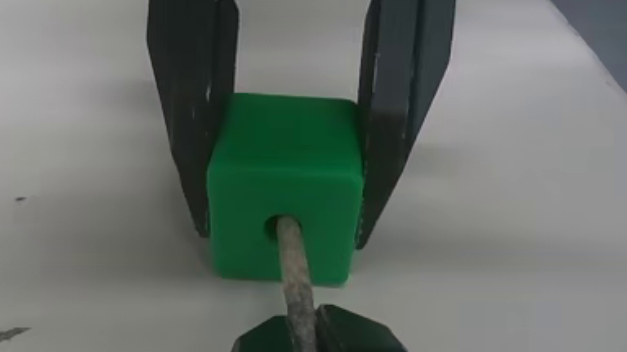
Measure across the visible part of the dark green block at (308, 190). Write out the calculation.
True span ~ 2.9 cm
Edges: (207, 184), (363, 194)
Apparent span = sqrt((363 - 207)**2 + (194 - 184)**2) = 156 px
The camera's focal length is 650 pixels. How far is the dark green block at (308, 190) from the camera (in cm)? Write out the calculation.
Distance = focal length * true span / apparent span = 650 * 2.9 / 156 = 12.1 cm
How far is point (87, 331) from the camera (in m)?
0.127
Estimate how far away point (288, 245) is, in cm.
11.9
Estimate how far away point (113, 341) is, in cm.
12.5
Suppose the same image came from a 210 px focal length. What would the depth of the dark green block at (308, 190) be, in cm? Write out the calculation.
Distance = focal length * true span / apparent span = 210 * 2.9 / 156 = 3.9 cm
